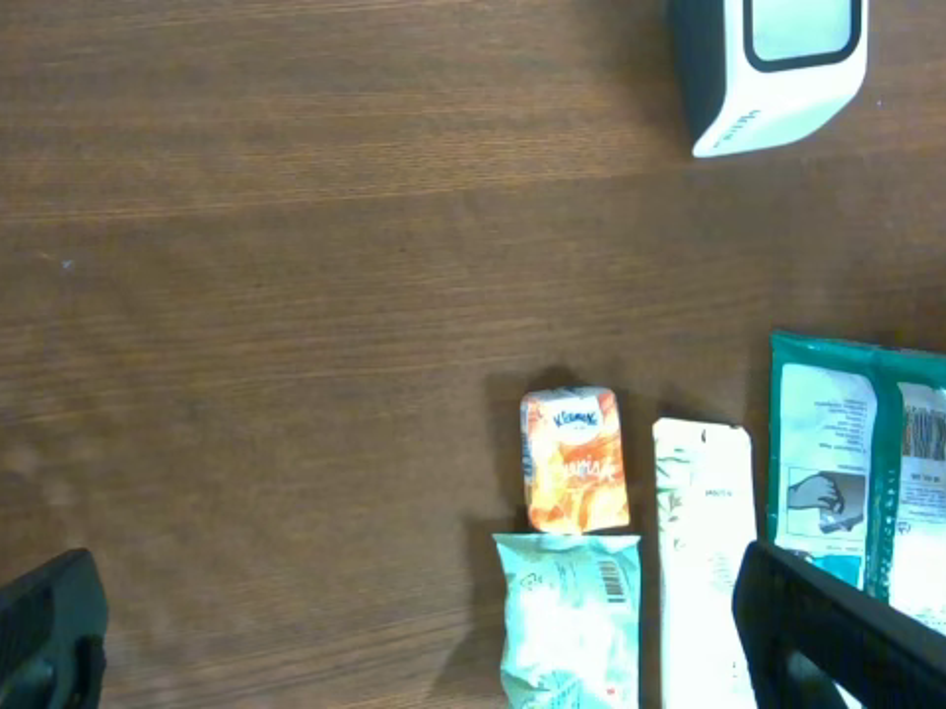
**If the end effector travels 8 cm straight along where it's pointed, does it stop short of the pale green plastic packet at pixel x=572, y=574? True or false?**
true

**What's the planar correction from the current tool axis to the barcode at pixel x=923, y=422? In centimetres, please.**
right by 31 and down by 14

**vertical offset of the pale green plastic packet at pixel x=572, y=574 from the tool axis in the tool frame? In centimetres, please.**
down by 19

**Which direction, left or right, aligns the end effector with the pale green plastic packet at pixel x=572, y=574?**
right

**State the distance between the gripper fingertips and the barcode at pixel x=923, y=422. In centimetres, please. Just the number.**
43

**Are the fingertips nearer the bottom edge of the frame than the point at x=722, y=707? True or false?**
false

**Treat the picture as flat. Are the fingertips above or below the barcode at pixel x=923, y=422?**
below

